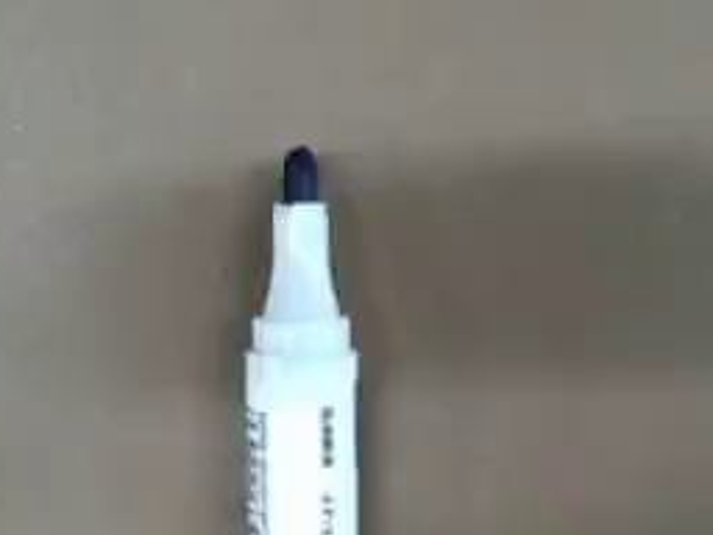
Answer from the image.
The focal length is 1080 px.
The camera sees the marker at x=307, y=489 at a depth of 135 millimetres.
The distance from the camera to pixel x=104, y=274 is 146 millimetres.
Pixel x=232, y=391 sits 147 millimetres from the camera.
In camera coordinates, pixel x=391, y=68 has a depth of 147 millimetres.
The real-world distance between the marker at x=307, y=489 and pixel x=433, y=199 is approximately 42 millimetres.
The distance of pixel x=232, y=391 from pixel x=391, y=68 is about 48 millimetres.
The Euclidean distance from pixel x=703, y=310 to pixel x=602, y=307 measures 14 millimetres.
